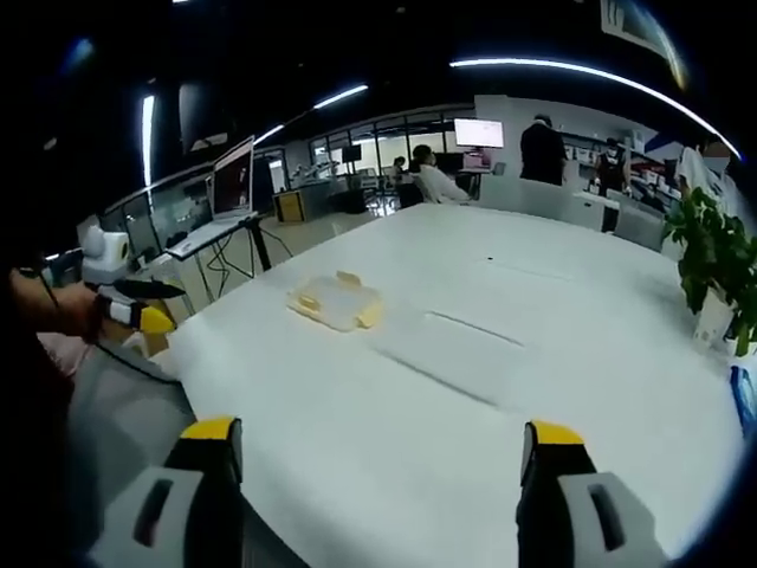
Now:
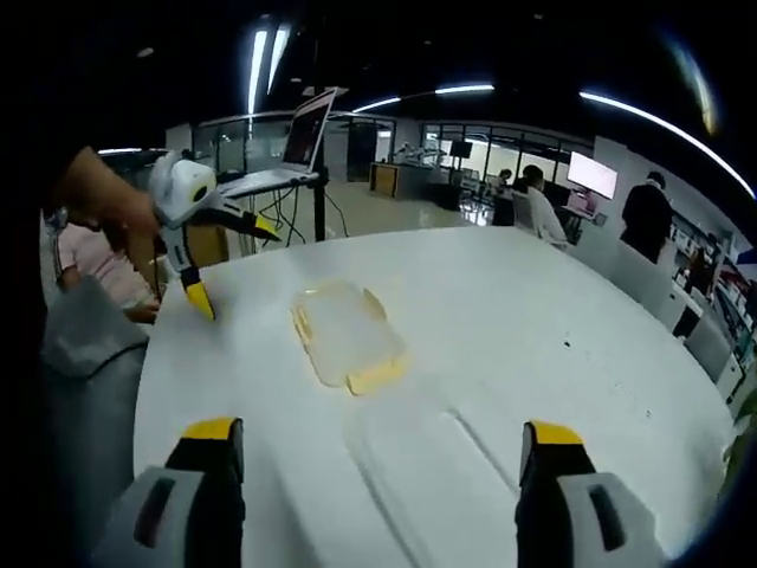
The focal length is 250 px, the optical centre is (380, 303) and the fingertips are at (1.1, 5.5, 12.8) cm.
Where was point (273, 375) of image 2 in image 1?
[304, 342]
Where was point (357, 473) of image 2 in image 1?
[395, 363]
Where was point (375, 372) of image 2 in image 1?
[371, 310]
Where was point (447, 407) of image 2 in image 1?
[426, 311]
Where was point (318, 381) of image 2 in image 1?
[335, 331]
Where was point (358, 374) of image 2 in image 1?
[363, 313]
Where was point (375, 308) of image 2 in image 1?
[350, 281]
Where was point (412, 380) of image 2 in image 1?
[396, 307]
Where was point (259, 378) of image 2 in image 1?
[294, 348]
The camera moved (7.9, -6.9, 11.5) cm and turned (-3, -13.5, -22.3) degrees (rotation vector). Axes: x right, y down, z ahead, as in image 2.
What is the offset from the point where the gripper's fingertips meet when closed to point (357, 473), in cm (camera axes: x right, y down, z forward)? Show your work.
In image 1: (395, 363)
Lens distortion: too large to triangulate
Depth ≈ 17.0 cm
Right of the camera ≈ -1.9 cm
Down from the camera ≈ 13.9 cm
From the fingertips = (right, down, depth) − fingertips = (-1.9, 13.9, 17.0) − (1.1, 5.5, 12.8) = (-3.0, 8.4, 4.2) cm
Between the fingers? no
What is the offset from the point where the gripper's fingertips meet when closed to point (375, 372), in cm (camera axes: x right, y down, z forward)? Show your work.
In image 1: (371, 310)
Lens distortion: small
Corrected for the turn = (371, 310) rotated by (3, 13.5, 22.3) degrees = (430, 305)
Shift in y = 305 − 372 = -67 px
Pixels from centre = 305 − 303 = 2 px
Depth = (focal length × move down − pixels from centre × move ahead) / shift = (250 × (-6.9) − 2 × 11.5) / (-67) = (-1725 − 23) / (-67) = -1748 / (-67) = 26.1 cm
Right of the camera = (x − centre x) × depth / focal length = (375 − 380) × 26.1 / 250 = -0.5 cm
Down from the camera = (y − centre y) × depth / focal length = (372 − 303) × 26.1 / 250 = 7.2 cm
From the fingertips = (right, down, depth) − fingertips = (-0.5, 7.2, 26.1) − (1.1, 5.5, 12.8) = (-1.6, 1.7, 13.3) cm
Between the fingers? no
